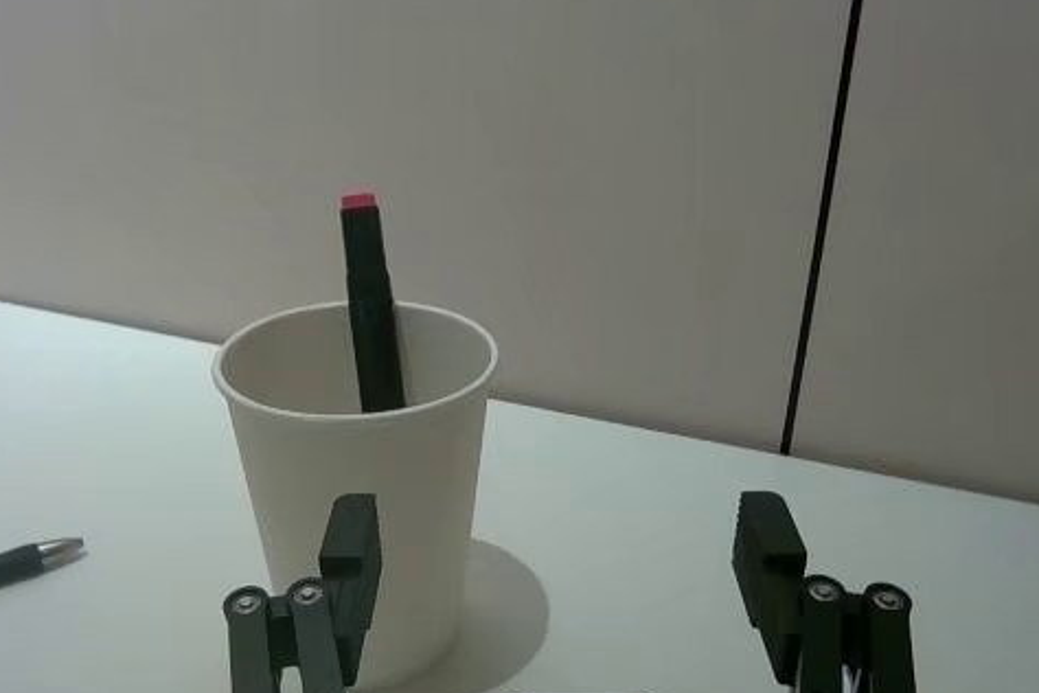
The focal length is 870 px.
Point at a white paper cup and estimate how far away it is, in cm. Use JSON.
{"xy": [312, 450], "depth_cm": 24.1}
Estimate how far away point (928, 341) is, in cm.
40.1
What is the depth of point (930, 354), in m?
0.402
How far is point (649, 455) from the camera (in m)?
0.441
